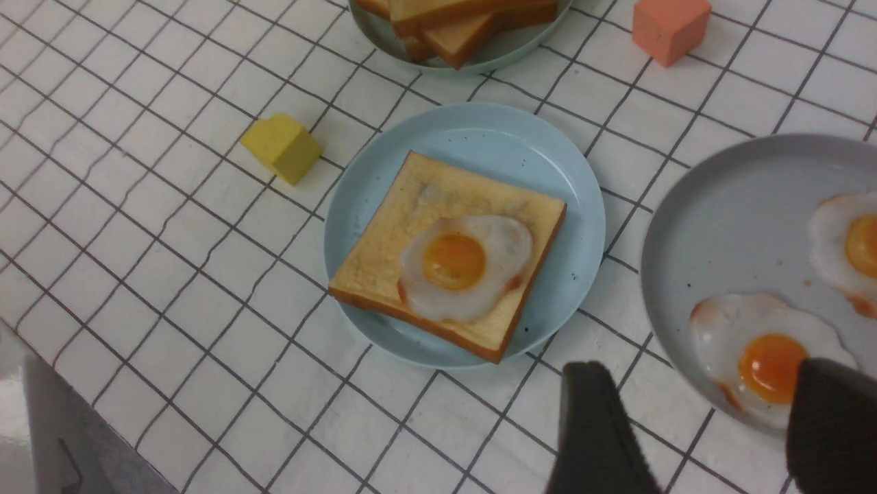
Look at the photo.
> Comparing the toast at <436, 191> with the yellow cube at <278, 141>, which is smaller in real life?
the yellow cube
> The grey plate at <726, 245> is the destination. Which way should the yellow cube at <278, 141> be pushed: left or right?
right
> In the photo, is the toast further right or further left than the yellow cube at <278, 141>?
right
> Using the grey plate at <726, 245> as the origin, is the yellow cube at <278, 141> up or down along the image's vertical axis?
up
